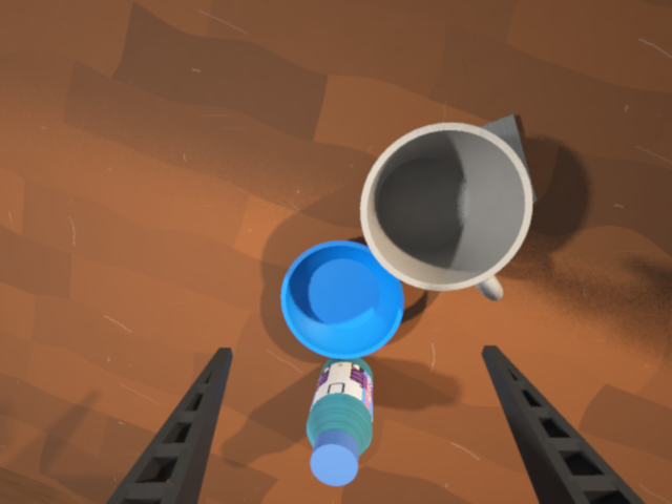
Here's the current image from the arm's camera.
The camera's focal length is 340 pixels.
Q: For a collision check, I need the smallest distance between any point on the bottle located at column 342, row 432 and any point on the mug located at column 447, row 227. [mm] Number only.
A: 99
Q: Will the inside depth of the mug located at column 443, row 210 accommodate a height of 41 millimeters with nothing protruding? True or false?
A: true
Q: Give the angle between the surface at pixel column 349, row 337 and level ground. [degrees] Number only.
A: 50
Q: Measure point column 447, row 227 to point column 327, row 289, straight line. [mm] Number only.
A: 112
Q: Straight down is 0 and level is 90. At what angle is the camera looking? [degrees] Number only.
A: 12
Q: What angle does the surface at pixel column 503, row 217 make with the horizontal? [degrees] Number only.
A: 87
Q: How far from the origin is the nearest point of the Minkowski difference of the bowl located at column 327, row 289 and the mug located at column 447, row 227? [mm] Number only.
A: 7
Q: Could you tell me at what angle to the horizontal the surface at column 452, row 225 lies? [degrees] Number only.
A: 0
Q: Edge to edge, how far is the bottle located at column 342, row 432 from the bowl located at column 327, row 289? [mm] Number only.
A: 9
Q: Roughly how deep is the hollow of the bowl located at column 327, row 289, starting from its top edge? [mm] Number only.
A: 19
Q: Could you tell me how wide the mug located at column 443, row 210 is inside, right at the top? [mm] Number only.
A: 86
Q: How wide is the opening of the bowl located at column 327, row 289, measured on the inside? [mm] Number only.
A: 91
